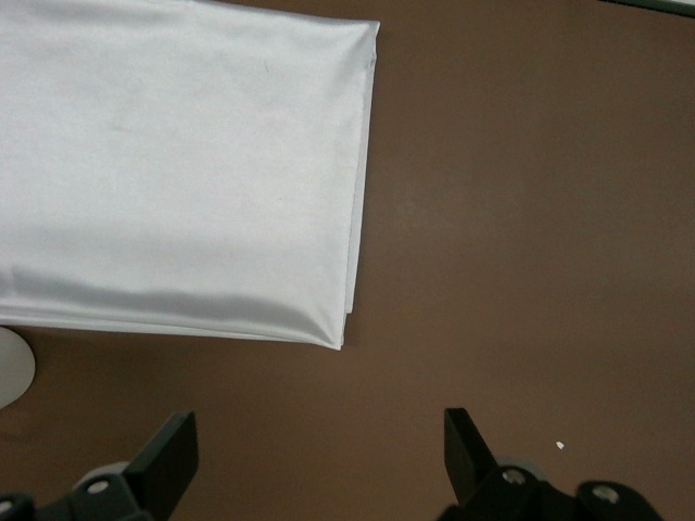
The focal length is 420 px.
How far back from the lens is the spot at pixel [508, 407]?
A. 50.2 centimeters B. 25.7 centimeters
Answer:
A
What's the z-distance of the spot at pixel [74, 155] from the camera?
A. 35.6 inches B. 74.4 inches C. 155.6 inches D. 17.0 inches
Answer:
D
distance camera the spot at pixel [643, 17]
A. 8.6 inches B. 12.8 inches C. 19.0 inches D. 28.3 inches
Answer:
C
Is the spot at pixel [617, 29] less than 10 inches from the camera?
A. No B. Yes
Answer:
A
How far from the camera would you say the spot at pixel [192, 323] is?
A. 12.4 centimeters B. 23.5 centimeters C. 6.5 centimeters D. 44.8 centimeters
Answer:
D
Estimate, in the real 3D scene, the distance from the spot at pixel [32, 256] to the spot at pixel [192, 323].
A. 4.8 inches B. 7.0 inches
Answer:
B
